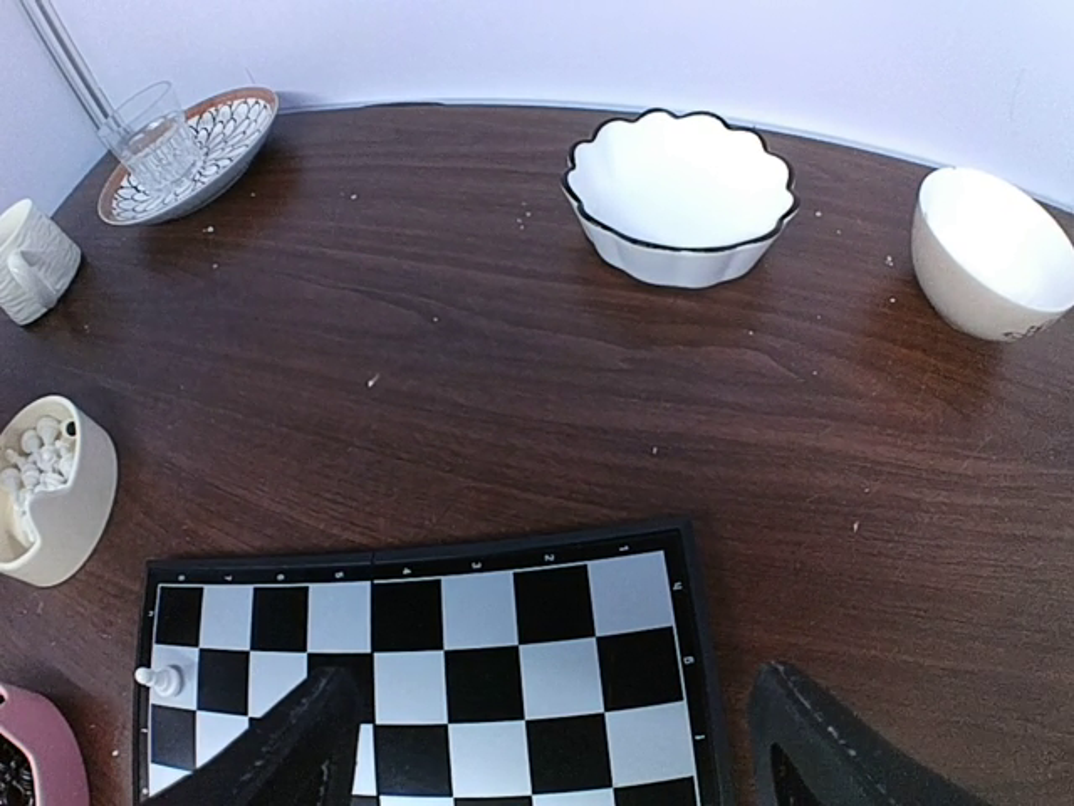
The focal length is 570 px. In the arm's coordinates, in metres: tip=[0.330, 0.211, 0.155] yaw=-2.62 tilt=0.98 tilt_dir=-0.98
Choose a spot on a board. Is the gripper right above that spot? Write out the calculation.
Board: at (534, 670)
Spot straight below the gripper: (592, 713)
Offset right in the image ~ -0.022 m
Offset up in the image ~ 0.017 m
Image right, in the arm's axes = (cos(yaw), sin(yaw)) = (cos(-2.62), sin(-2.62)) = (-0.867, -0.498)
Image up, in the arm's axes = (-sin(yaw), cos(yaw)) = (0.498, -0.867)
Move = offset right * image right + offset up * image up = -0.022 * (-0.867, -0.498) + 0.017 * (0.498, -0.867) = (0.028, -0.004) m
Goal = tip + move = (0.330, 0.211) + (0.028, -0.004) = (0.358, 0.207) m
Length of the move = sqrt(0.028**2 + (-0.004)**2) = 0.028 m
Lined up (within 0.02 m)? 0.028 >= 0.02, so no
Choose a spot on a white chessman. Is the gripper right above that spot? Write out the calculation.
White chessman: at (165, 680)
Spot straight below the gripper: (592, 713)
Offset right in the image ~ -0.207 m
Offset up in the image ~ -0.005 m, after correcting for the viewing angle (in raw pixels, the point is above the landing spot)
Image right, in the arm's axes = (cos(yaw), sin(yaw)) = (cos(-2.62), sin(-2.62)) = (-0.867, -0.498)
Image up, in the arm's axes = (-sin(yaw), cos(yaw)) = (0.498, -0.867)
Move = offset right * image right + offset up * image up = -0.207 * (-0.867, -0.498) + (-0.005) * (0.498, -0.867) = (0.177, 0.107) m
Goal = tip + move = (0.330, 0.211) + (0.177, 0.107) = (0.507, 0.318) m
Length of the move = sqrt(0.177**2 + 0.107**2) = 0.207 m
Lined up (within 0.02 m)? 0.207 >= 0.02, so no
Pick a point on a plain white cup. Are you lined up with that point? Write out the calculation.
Plain white cup: at (994, 259)
Spot straight below the gripper: (592, 713)
Offset right in the image ~ 0.283 m
Offset up in the image ~ 0.224 m
Image right, in the arm's axes = (cos(yaw), sin(yaw)) = (cos(-2.62), sin(-2.62)) = (-0.867, -0.498)
Image up, in the arm's axes = (-sin(yaw), cos(yaw)) = (0.498, -0.867)
Move = offset right * image right + offset up * image up = 0.283 * (-0.867, -0.498) + 0.224 * (0.498, -0.867) = (-0.134, -0.335) m
Goal = tip + move = (0.330, 0.211) + (-0.134, -0.335) = (0.196, -0.124) m
Length of the move = sqrt((-0.134)**2 + (-0.335)**2) = 0.361 m
Lined up (within 0.02 m)? 0.361 >= 0.02, so no
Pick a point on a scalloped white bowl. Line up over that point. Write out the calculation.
Scalloped white bowl: at (680, 200)
Spot straight below the gripper: (592, 713)
Offset right in the image ~ 0.073 m
Offset up in the image ~ 0.292 m
Image right, in the arm's axes = (cos(yaw), sin(yaw)) = (cos(-2.62), sin(-2.62)) = (-0.867, -0.498)
Image up, in the arm's axes = (-sin(yaw), cos(yaw)) = (0.498, -0.867)
Move = offset right * image right + offset up * image up = 0.073 * (-0.867, -0.498) + 0.292 * (0.498, -0.867) = (0.082, -0.290) m
Goal = tip + move = (0.330, 0.211) + (0.082, -0.290) = (0.412, -0.079) m
Length of the move = sqrt(0.082**2 + (-0.290)**2) = 0.301 m
Lined up before moving (within 0.02 m)? 0.301 >= 0.02, so no
